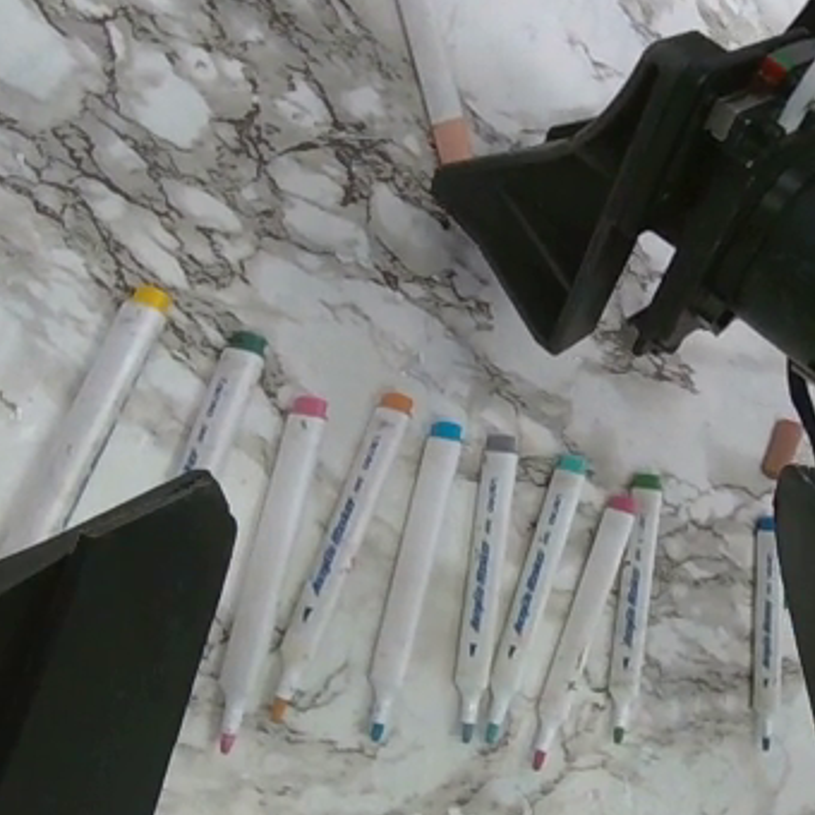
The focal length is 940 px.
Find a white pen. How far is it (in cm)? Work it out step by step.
Pixel: (614, 528)
Edges: (532, 762), (627, 494)
Span in the image = sqrt((627 - 532)**2 + (762 - 494)**2) = 284 px
Actual span ~ 11.3 cm
Distance from the camera = focal length * actual span / span in the image = 940 * 11.3 / 284 = 37.4 cm
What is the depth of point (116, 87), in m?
0.28
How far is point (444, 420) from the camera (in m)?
0.35
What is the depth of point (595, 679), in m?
0.39
